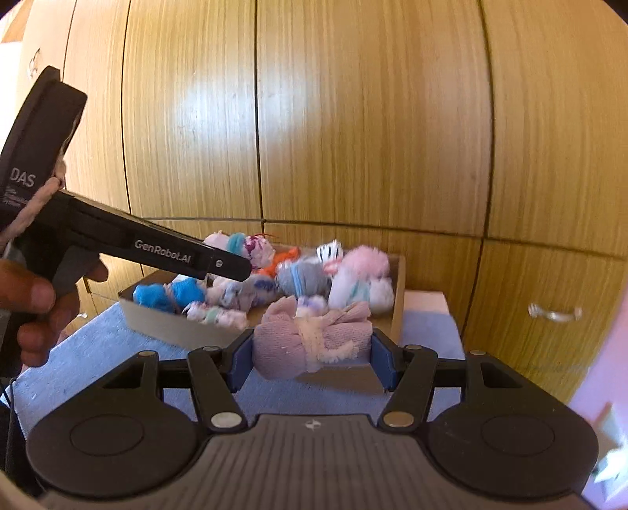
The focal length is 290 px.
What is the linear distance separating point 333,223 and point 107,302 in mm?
652

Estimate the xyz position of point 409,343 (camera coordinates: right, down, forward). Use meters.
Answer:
(0.092, 0.082, 0.268)

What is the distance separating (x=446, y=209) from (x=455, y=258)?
0.222 ft

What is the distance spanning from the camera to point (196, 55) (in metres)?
0.355

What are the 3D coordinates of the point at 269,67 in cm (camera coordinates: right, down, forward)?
(-6.2, -26.5, 33.8)

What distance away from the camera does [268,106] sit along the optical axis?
14.18 inches

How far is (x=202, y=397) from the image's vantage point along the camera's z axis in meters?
0.061

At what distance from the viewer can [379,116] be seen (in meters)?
0.325

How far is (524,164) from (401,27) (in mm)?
233

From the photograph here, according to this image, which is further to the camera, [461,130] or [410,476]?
[461,130]

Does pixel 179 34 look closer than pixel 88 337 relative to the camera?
No

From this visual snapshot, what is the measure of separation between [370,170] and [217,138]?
234 millimetres

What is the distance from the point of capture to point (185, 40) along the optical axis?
34.9 centimetres

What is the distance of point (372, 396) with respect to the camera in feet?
0.661

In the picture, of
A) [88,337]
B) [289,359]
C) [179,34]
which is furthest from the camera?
[179,34]

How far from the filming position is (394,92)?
308 mm

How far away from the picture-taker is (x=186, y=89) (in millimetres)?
383

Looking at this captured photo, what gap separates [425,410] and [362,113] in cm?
35.0

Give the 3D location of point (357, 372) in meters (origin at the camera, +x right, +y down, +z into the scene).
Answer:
(0.031, 0.083, 0.202)

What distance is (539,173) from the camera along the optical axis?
280 mm

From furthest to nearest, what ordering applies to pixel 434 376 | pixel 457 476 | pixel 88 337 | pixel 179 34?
pixel 179 34, pixel 88 337, pixel 434 376, pixel 457 476

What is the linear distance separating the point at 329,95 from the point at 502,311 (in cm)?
38.5

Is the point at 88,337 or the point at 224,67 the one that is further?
the point at 224,67
